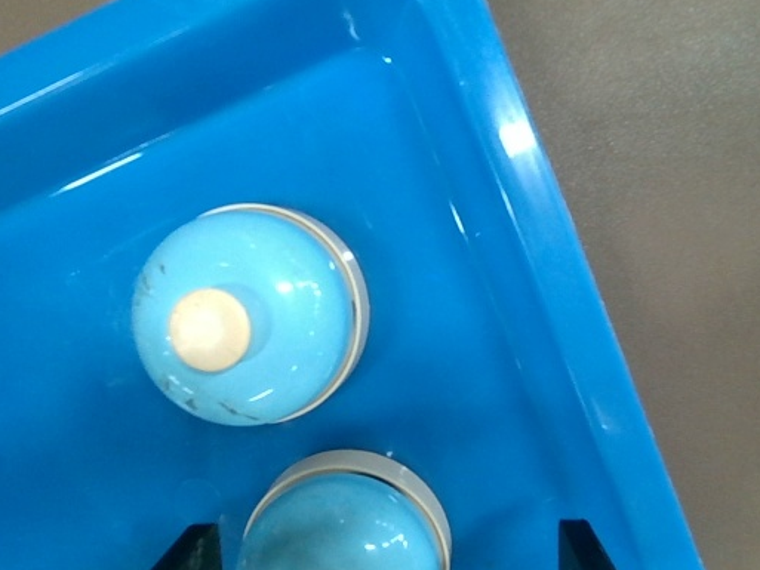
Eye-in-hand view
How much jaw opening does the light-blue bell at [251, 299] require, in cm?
Roughly 6.2 centimeters.

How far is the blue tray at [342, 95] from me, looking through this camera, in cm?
16.8 centimeters, roughly.

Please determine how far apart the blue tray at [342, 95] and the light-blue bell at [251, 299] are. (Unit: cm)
Roughly 7.0 centimeters in a straight line.

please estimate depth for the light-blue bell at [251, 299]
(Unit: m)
That's 0.140 meters.

